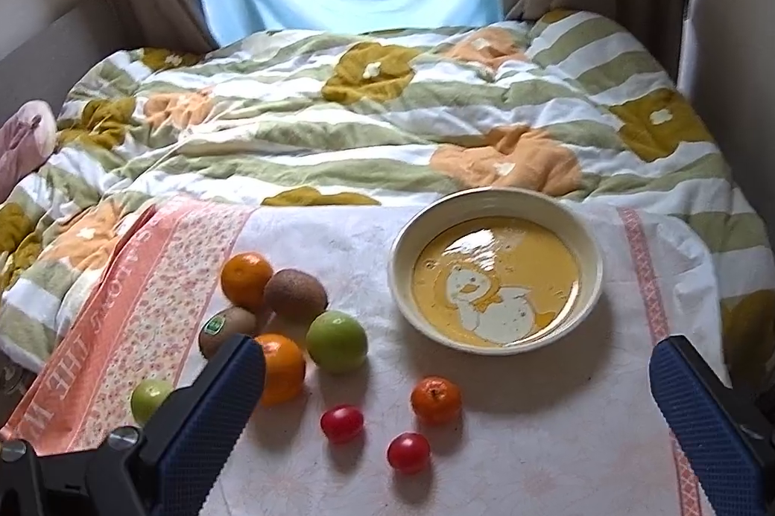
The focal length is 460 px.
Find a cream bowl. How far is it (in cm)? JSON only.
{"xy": [477, 203], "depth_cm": 48.3}
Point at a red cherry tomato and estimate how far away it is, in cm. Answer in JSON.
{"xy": [410, 449], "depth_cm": 29.6}
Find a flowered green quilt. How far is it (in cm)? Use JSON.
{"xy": [560, 106], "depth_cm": 91.0}
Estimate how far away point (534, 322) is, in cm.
39.0
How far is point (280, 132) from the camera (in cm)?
95.6
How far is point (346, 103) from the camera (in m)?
1.036
